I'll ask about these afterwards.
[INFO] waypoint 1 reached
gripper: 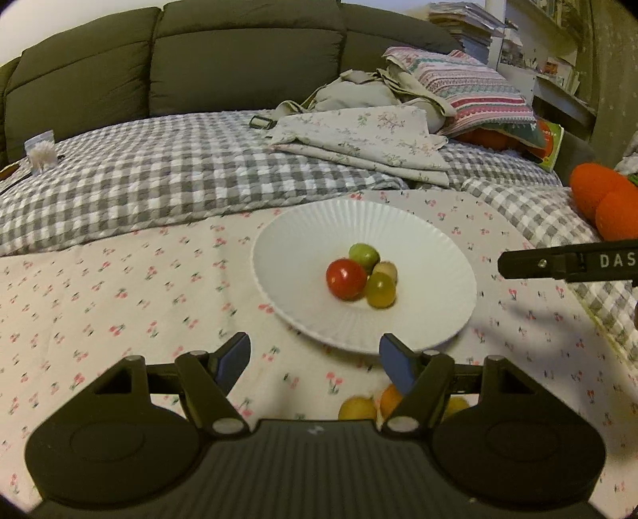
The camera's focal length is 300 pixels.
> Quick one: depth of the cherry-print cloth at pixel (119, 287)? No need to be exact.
0.27 metres
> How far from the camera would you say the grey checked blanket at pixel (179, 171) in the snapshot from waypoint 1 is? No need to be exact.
0.37 metres
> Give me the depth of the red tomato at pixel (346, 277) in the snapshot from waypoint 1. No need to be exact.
0.26 metres
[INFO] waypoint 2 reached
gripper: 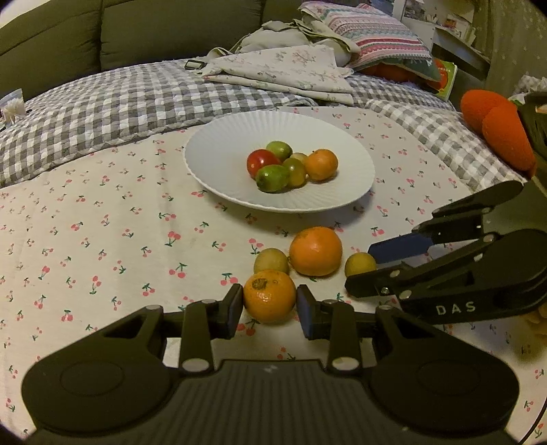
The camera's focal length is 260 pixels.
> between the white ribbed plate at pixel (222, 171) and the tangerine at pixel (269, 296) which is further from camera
the white ribbed plate
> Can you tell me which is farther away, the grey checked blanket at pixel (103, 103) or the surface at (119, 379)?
the grey checked blanket at pixel (103, 103)
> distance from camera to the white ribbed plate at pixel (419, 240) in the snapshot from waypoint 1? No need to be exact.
0.32 metres
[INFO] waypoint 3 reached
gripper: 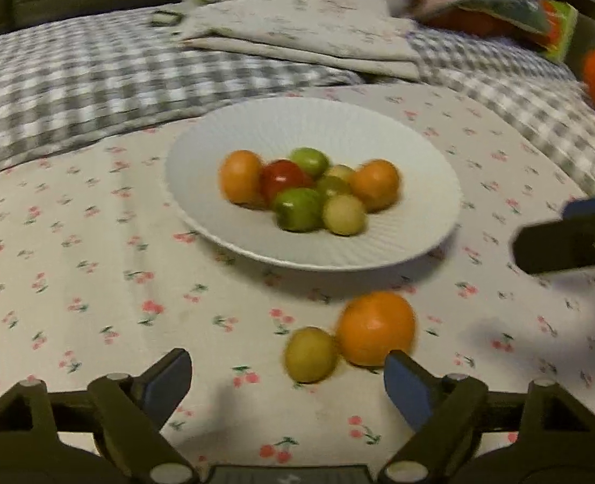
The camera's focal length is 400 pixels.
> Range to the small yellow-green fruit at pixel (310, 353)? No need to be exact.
0.19 metres
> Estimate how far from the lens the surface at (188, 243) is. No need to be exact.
0.27 metres
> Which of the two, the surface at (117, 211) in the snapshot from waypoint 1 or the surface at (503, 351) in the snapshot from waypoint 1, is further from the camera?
the surface at (117, 211) in the snapshot from waypoint 1
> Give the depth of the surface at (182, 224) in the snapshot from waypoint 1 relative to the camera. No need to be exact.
0.36 metres
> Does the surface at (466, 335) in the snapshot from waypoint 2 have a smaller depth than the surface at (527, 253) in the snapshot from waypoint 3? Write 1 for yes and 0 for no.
0
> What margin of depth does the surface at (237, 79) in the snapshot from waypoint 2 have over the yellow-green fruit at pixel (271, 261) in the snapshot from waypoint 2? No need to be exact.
0.21 metres
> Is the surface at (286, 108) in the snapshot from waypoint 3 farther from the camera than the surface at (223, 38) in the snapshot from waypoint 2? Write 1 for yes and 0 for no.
0
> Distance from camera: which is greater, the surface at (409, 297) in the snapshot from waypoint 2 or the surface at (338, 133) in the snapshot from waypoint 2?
the surface at (338, 133) in the snapshot from waypoint 2
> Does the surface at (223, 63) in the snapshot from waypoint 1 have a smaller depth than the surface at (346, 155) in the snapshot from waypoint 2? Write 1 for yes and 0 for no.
0
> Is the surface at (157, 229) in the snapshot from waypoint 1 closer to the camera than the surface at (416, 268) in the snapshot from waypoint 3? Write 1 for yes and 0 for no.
0
